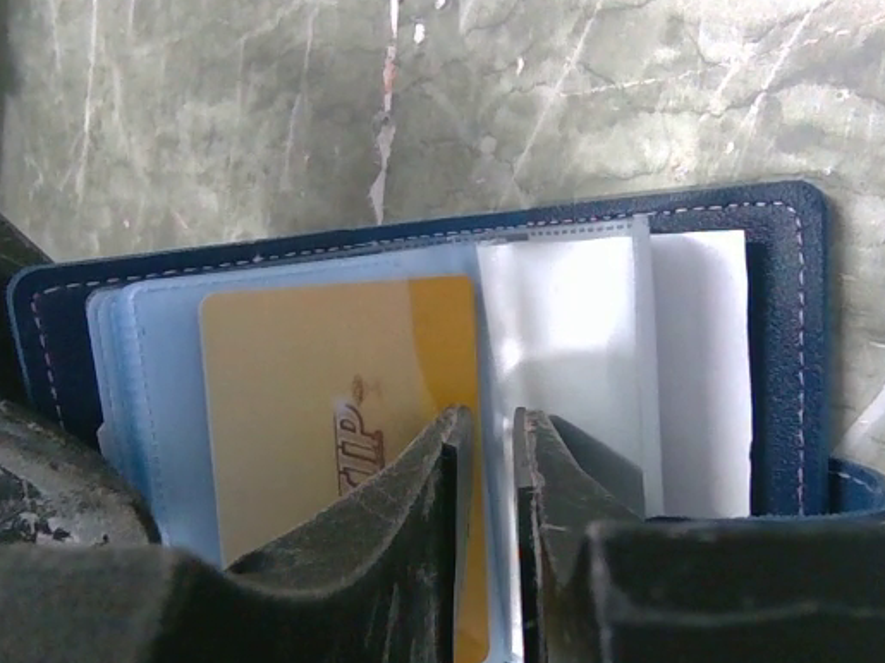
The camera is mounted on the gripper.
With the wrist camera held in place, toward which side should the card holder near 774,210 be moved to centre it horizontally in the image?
left
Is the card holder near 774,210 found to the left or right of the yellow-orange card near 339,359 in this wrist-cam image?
right
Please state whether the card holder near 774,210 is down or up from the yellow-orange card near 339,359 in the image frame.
up
